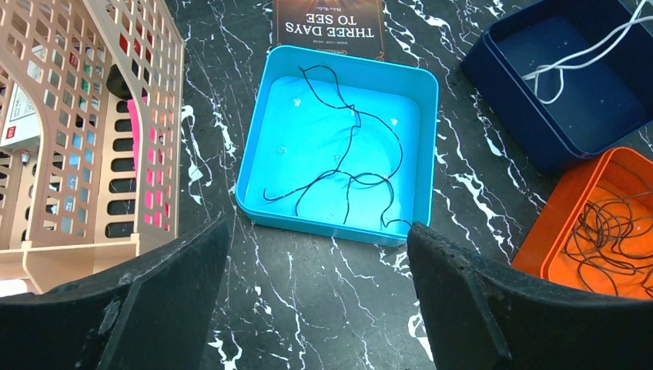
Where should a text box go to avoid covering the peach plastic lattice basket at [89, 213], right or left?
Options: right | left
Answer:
right
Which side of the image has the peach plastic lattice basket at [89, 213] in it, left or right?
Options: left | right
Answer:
left
